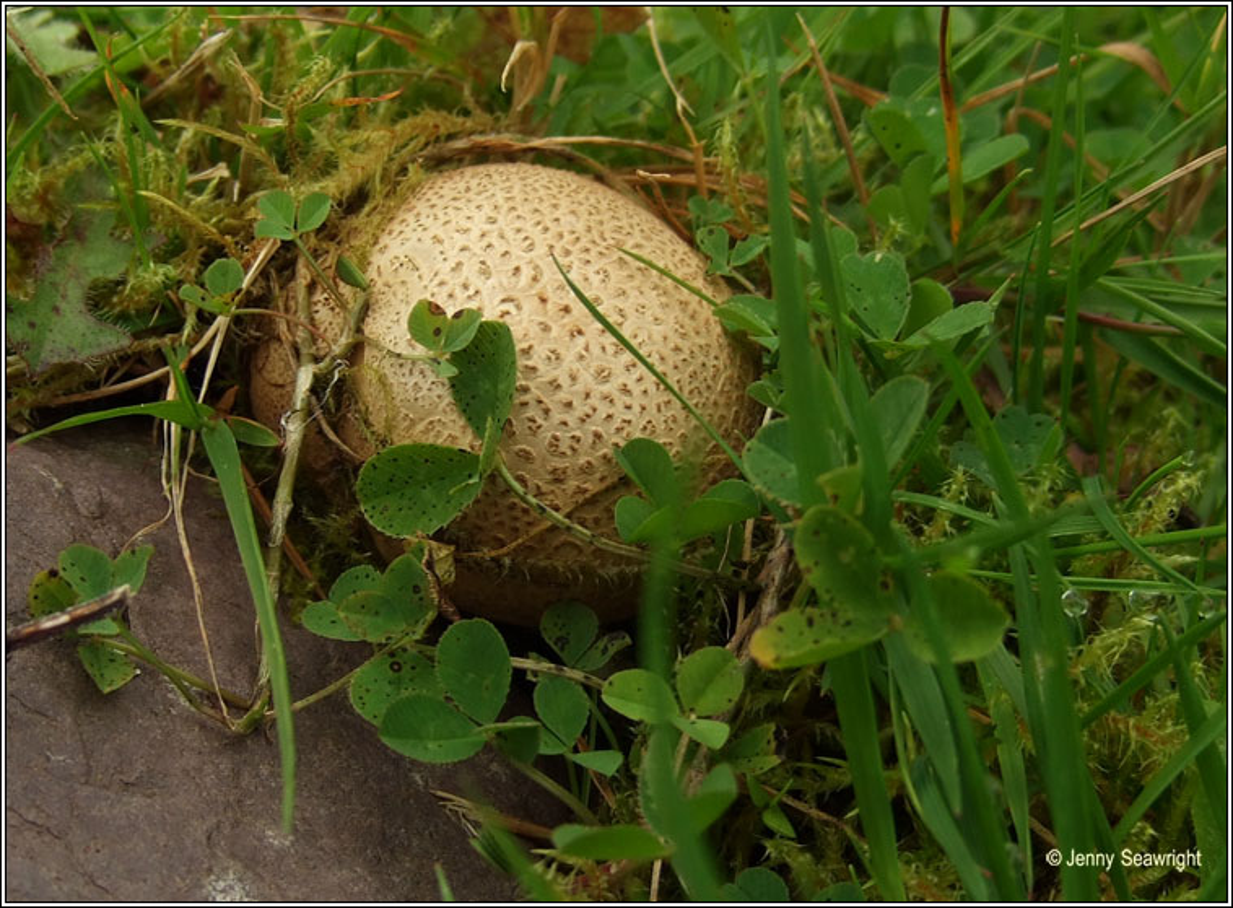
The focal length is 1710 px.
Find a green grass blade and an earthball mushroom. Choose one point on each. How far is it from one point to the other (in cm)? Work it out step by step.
Green grass blade: at (806, 471), depth ~ 19.3 cm
Earthball mushroom: at (557, 370), depth ~ 22.8 cm
Offset in the image plane ~ 3.2 cm
Depth offset = 22.8 - 19.3 = 3.5 cm
Distance = sqrt(offset in the image plane**2 + depth offset**2) = sqrt(3.2**2 + 3.5**2) = 4.7 cm
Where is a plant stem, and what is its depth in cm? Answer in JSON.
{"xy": [605, 542], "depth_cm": 22.4}
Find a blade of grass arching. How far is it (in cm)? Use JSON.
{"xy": [261, 596], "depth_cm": 20.5}
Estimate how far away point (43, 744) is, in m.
0.208
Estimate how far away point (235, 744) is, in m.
0.217
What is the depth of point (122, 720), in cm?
21.4
